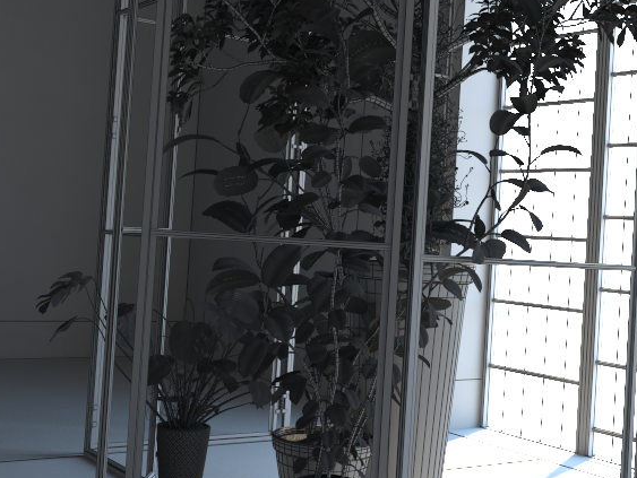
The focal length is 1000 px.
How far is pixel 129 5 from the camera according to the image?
3632mm

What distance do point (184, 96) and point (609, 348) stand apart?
3147mm

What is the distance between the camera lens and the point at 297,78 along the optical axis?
3.98 metres

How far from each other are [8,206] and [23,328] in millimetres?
1029

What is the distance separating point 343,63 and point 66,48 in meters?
5.43

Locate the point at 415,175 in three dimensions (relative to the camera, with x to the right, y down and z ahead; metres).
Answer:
(0.31, -0.20, 3.16)

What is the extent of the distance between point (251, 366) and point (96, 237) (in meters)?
5.70

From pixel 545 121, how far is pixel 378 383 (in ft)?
11.7

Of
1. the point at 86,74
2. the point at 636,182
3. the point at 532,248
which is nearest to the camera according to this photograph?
the point at 636,182

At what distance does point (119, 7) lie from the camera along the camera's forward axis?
16.6 feet

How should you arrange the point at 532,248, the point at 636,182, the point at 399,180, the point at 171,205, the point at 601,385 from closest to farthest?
the point at 399,180 < the point at 636,182 < the point at 171,205 < the point at 601,385 < the point at 532,248

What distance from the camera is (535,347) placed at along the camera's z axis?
247 inches

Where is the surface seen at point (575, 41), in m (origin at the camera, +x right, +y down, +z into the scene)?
(1.16, -0.89, 4.51)

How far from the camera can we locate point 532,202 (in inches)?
249

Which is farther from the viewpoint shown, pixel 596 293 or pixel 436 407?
pixel 596 293

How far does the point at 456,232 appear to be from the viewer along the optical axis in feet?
12.7

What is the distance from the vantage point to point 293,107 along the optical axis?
384 cm

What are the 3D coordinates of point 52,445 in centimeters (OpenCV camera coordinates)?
(-139, 108, 527)

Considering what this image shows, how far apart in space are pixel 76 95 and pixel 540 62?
19.9ft

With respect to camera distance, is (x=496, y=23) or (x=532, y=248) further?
(x=532, y=248)

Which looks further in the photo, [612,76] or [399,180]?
[612,76]

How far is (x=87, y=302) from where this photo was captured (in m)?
8.73

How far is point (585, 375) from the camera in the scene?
5.89m
